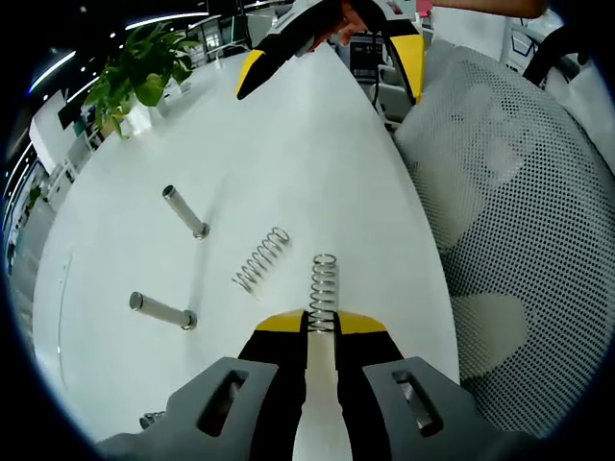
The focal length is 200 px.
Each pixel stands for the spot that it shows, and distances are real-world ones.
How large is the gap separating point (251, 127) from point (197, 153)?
89 millimetres

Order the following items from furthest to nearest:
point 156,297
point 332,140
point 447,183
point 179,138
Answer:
1. point 179,138
2. point 332,140
3. point 447,183
4. point 156,297

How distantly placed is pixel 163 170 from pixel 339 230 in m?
0.272

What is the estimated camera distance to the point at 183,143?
0.274m

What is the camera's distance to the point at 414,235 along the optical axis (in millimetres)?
154

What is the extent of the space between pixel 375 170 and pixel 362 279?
0.116 meters

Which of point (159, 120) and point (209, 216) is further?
point (159, 120)

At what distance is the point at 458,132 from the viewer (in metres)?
0.146

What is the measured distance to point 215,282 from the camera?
0.463ft

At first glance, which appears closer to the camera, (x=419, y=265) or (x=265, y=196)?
(x=419, y=265)

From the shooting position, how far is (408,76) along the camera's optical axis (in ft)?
0.272

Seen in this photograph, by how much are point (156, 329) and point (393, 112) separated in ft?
4.199

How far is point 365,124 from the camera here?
254 millimetres

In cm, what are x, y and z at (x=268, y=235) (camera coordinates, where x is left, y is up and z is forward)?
(3.7, -0.9, 16.1)

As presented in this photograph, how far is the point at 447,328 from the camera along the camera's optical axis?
109 mm

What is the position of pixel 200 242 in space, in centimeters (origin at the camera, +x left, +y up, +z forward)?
(10.4, -1.6, 16.3)

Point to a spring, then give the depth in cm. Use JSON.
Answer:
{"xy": [323, 282], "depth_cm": 13.7}

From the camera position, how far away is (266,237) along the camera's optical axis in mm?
162
